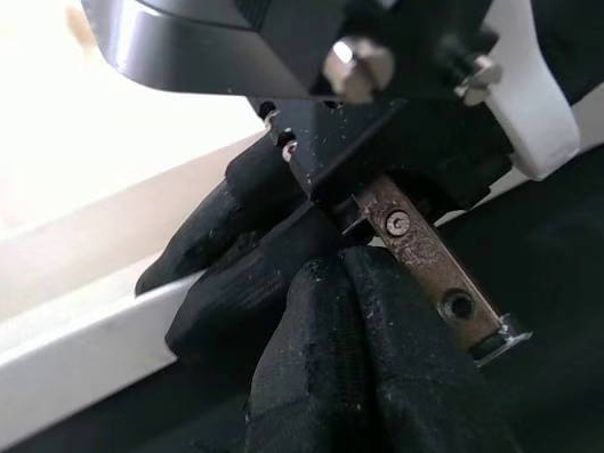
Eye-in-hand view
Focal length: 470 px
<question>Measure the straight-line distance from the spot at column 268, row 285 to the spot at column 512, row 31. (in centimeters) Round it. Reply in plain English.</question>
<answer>Straight-line distance, the spot at column 268, row 285 to the spot at column 512, row 31: 7 cm.</answer>
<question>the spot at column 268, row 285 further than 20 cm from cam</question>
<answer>nope</answer>
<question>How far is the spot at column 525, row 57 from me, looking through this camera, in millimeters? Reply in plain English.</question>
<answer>In this image, the depth of the spot at column 525, row 57 is roughly 83 mm.</answer>
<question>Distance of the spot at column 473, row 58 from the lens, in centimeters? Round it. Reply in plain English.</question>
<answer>Along the camera's viewing axis, the spot at column 473, row 58 is 8 cm out.</answer>
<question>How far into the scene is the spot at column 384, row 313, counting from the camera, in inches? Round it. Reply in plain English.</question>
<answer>The range from the camera to the spot at column 384, row 313 is 3 in.</answer>
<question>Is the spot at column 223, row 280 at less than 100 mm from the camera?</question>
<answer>nope</answer>
